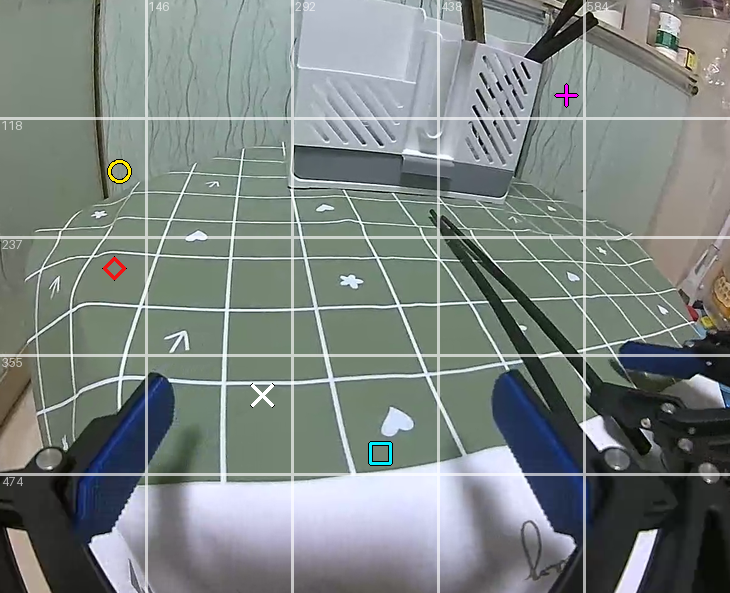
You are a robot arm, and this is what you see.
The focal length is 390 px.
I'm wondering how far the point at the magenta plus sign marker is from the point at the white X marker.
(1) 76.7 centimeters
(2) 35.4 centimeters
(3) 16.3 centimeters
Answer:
1
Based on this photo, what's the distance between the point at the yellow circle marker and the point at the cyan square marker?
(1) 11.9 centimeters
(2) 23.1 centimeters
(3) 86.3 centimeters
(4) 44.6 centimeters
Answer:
3
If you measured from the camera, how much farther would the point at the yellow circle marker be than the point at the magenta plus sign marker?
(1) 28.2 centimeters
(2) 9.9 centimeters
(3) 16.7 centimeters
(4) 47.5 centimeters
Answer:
2
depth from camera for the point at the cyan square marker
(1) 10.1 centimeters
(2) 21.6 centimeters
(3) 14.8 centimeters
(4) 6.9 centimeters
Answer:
3
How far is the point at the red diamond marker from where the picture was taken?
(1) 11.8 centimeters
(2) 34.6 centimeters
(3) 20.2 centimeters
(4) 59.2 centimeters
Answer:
3
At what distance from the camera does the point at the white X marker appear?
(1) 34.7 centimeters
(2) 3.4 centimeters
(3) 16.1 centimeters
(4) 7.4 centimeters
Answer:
3
